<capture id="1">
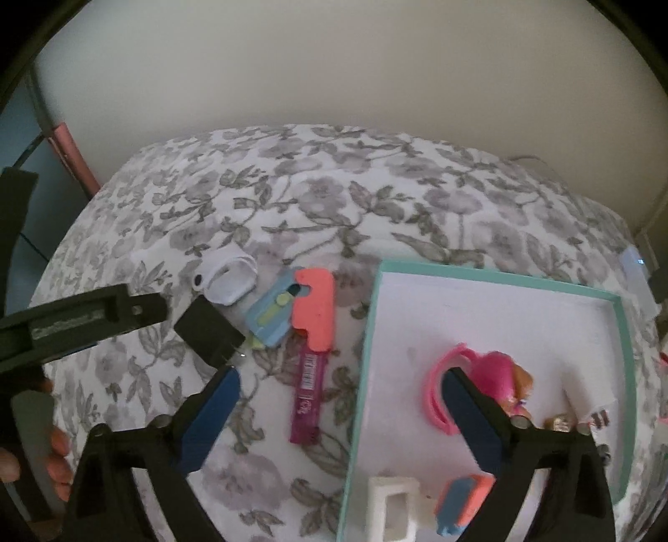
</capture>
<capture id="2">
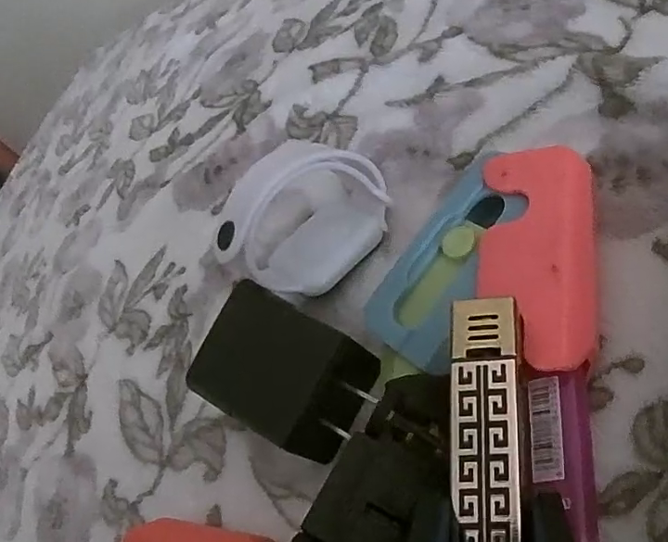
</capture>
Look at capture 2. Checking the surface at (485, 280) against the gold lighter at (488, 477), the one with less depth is the gold lighter at (488, 477).
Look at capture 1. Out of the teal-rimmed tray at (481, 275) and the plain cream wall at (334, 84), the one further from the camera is the plain cream wall.
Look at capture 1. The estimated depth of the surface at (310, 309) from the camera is 20cm.
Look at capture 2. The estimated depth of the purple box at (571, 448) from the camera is 12cm.
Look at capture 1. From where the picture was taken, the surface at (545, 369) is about 16cm away.
